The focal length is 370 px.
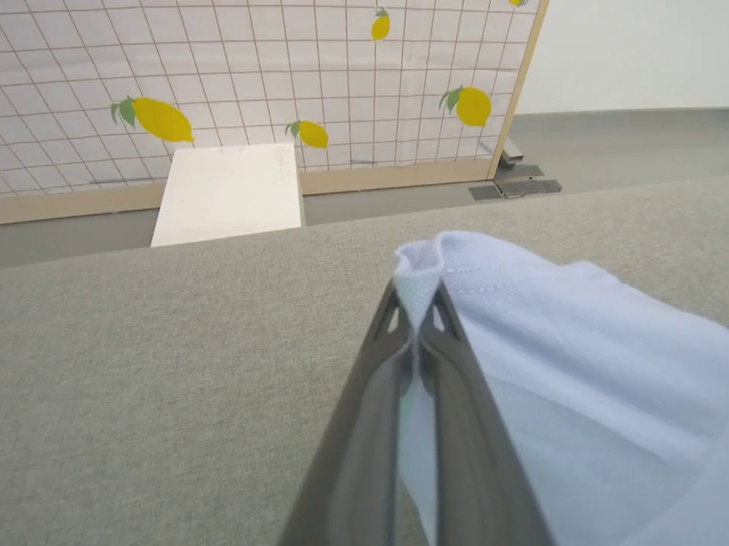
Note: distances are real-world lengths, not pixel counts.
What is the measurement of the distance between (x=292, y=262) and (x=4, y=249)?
2.607ft

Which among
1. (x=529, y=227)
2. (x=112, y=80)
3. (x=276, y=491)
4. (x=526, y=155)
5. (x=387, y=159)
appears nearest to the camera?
(x=276, y=491)

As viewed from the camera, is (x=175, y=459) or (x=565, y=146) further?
(x=565, y=146)

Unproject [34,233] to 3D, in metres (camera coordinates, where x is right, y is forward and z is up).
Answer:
(-0.654, 0.773, 0.080)

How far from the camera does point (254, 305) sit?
0.253m

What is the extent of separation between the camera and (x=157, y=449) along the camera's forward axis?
0.196 meters

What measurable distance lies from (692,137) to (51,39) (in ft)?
5.213

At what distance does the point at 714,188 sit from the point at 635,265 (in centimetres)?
21.1

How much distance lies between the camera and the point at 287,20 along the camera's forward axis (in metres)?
0.565

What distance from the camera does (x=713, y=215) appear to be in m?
0.321

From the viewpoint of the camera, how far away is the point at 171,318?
0.247 meters

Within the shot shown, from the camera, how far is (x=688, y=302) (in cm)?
24.8

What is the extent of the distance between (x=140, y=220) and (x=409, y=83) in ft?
1.999

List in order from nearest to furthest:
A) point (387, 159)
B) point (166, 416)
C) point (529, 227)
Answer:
point (166, 416), point (529, 227), point (387, 159)

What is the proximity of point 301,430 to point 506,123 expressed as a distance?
78.8 cm

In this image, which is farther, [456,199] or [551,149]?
[551,149]

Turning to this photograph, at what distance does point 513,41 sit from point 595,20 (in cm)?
34.1

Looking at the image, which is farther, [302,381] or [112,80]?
[112,80]

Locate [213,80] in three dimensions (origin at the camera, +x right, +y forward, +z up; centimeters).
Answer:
(-24.9, 61.8, 32.0)

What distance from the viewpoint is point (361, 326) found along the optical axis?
0.238 metres

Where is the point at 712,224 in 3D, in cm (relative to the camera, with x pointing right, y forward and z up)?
(33.1, 31.1, 4.6)

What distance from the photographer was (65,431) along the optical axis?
202mm

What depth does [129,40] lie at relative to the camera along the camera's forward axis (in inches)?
21.84
